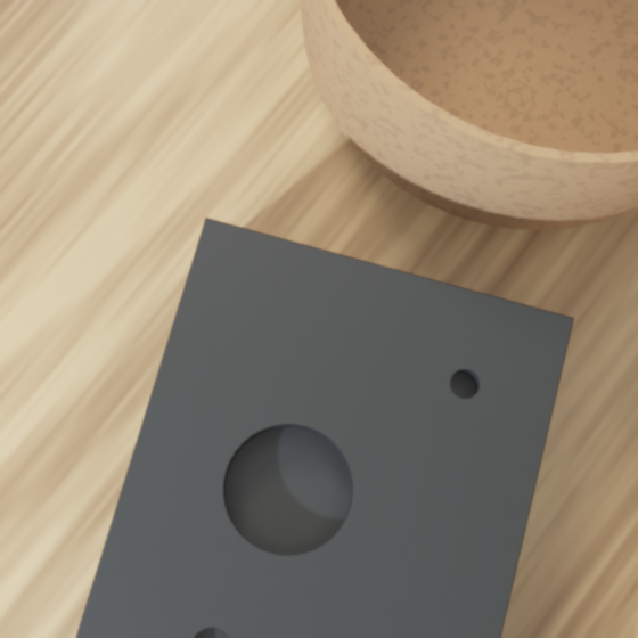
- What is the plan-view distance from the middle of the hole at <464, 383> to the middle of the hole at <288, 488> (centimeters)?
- Roughly 5.9 centimeters
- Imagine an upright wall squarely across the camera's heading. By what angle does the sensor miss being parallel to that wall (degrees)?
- Roughly 78 degrees
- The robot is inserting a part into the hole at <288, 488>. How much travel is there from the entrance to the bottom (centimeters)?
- Roughly 1.1 centimeters
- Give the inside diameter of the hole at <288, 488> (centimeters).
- Roughly 3.7 centimeters
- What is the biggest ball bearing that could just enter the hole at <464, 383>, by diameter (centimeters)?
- Roughly 0.9 centimeters
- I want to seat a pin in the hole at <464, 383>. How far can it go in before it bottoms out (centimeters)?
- Roughly 0.8 centimeters
